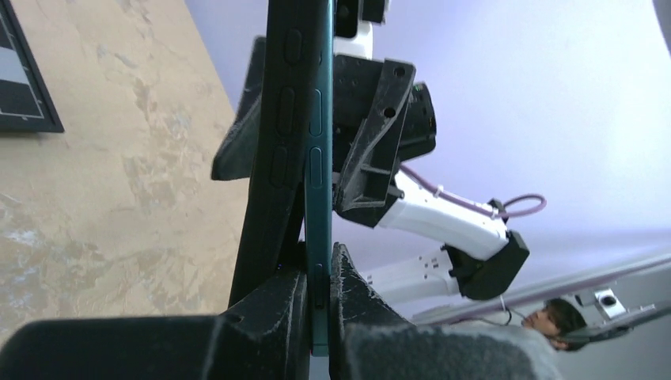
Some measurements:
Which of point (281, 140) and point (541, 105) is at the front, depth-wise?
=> point (281, 140)
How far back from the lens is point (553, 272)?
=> 79.1 centimeters
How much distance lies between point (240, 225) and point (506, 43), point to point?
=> 67.0 centimeters
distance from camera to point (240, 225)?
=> 65.5 centimeters
